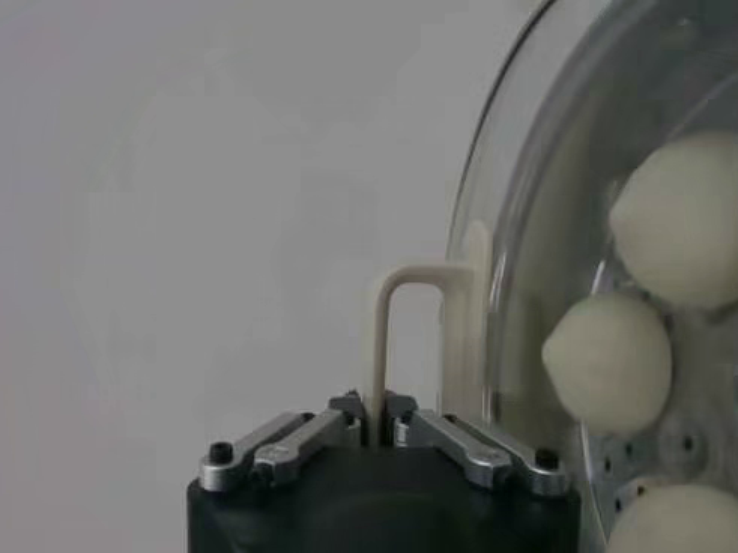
> Distance of pixel (23, 469) from the lens?
1. 95.5 cm 2. 49.3 cm
2
> camera to pixel (193, 137) distance pls
1. 110.6 cm 2. 52.3 cm
2
> Work out how far pixel (62, 335) is from the camera's viewpoint.
1. 50.0 cm 2. 19.5 cm 3. 31.2 cm
1
> Estimate depth: pixel (6, 149).
1. 94.8 cm 2. 25.9 cm 3. 13.5 cm 4. 49.5 cm
4
> How far do you reckon pixel (391, 206) is from pixel (6, 149)?
1. 25.5 cm 2. 40.4 cm
2
> Work out how far pixel (499, 48) is from the camera's viewpoint.
1. 55.0 cm 2. 12.5 cm 3. 115.4 cm 4. 26.2 cm
1
